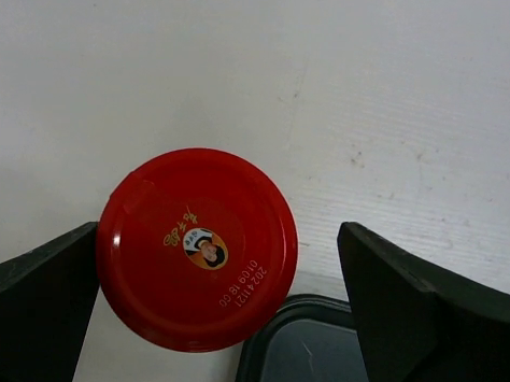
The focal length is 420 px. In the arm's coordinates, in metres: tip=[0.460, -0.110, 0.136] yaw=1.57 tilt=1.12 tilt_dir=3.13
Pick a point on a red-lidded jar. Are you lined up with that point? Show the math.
Red-lidded jar: pixel (197, 266)
Spot straight below the gripper: (220, 232)
Error right in the image ≈ -0.008 m
Error up in the image ≈ -0.013 m
Image right, in the arm's axes = (cos(yaw), sin(yaw)) = (cos(1.57), sin(1.57)) = (0.001, 1.000)
Image up, in the arm's axes = (-sin(yaw), cos(yaw)) = (-1.000, 0.001)
Move = error right * image right + error up * image up = -0.008 * (0.001, 1.000) + (-0.013) * (-1.000, 0.001) = (0.013, -0.008) m
New position = tip + move = (0.460, -0.110) + (0.013, -0.008) = (0.473, -0.118) m
Length of the move = sqrt(0.013^2 + (-0.008)^2) = 0.015 m
Lined up (within 0.02 m)? 0.015 < 0.02, so yes
